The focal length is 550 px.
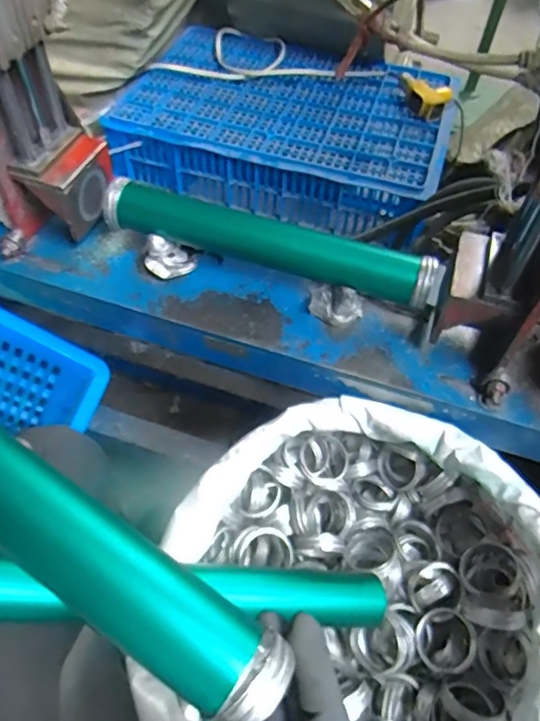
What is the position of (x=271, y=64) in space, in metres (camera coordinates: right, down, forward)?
(0.003, -0.626, 1.162)

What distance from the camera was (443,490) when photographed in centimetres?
60.7

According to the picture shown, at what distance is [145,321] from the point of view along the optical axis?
2.019 ft

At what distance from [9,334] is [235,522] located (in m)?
0.393

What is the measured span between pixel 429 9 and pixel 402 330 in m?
2.259

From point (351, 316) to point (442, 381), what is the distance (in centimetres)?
11.7

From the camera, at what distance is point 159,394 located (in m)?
1.098

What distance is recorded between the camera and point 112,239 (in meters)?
0.663

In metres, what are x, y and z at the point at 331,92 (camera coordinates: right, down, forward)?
(0.123, -0.541, 1.109)

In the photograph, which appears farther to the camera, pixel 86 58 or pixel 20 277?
pixel 86 58

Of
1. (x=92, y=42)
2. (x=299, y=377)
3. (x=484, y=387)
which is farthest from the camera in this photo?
(x=92, y=42)

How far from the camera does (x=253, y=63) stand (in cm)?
116.8

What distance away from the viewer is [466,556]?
58.0 cm

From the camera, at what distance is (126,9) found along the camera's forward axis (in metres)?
0.929

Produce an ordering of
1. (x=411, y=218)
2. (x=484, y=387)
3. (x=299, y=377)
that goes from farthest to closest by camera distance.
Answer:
(x=411, y=218) > (x=299, y=377) > (x=484, y=387)

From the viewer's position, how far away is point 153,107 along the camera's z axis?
1065 millimetres

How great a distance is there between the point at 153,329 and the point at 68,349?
0.174 meters

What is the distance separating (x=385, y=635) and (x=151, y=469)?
471 millimetres

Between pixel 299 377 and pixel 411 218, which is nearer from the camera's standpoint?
pixel 299 377

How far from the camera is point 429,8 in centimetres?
227.6

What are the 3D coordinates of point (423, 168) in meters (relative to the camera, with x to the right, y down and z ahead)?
(0.271, -0.338, 0.966)

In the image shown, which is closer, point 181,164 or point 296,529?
point 296,529

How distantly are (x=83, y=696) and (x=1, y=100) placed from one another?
2.615 feet
